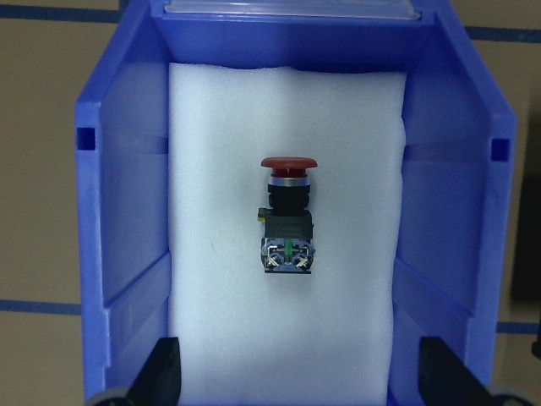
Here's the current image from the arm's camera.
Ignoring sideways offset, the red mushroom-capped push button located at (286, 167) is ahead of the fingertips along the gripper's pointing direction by 10.1 cm.
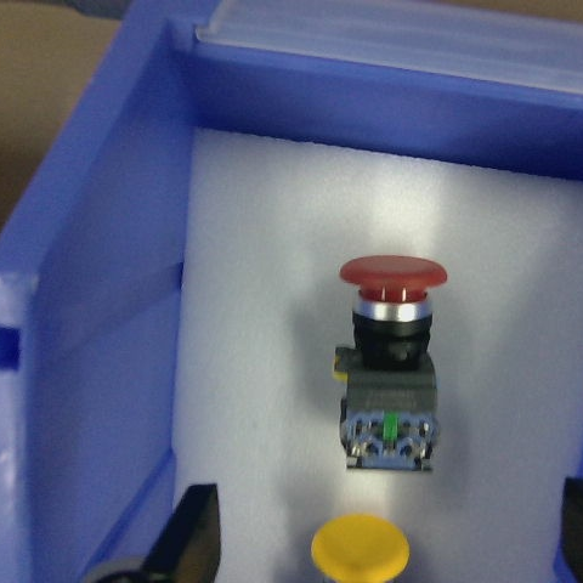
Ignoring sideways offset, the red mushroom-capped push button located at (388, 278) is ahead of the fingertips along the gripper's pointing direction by 4.4 cm.
